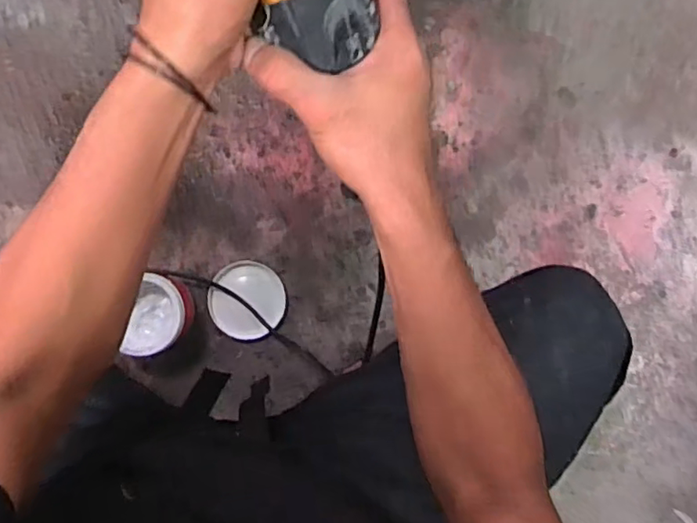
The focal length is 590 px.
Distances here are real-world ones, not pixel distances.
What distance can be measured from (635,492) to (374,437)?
1.839 feet

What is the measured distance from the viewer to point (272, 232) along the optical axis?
0.861 m

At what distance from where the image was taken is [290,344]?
0.843 m

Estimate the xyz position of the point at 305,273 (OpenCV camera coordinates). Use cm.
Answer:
(-6.1, 1.7, 85.6)

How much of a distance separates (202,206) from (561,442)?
1.903 ft

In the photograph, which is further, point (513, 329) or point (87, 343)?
point (513, 329)

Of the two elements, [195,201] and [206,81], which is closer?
[206,81]

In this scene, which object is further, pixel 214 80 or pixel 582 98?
pixel 582 98

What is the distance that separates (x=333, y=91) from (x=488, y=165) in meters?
0.554

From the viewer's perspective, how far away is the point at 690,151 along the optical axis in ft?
2.888

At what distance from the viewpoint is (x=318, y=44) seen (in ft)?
1.155

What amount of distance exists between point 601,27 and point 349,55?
670 millimetres

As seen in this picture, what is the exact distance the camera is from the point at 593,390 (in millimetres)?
487

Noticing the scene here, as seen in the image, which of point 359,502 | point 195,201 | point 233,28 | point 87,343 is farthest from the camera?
point 195,201

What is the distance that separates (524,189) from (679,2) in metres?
0.374

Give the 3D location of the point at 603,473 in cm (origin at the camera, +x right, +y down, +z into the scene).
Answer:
(36.6, 30.4, 85.4)

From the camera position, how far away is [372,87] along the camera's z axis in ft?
1.186

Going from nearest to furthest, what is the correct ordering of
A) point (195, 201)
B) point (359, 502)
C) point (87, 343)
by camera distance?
point (87, 343) < point (359, 502) < point (195, 201)

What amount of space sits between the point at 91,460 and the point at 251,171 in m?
0.492

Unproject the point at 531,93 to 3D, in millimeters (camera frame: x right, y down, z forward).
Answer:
(266, -245, 866)

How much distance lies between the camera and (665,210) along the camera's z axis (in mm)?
873

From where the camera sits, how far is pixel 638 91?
88.0 centimetres

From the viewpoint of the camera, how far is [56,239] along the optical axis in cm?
32.9
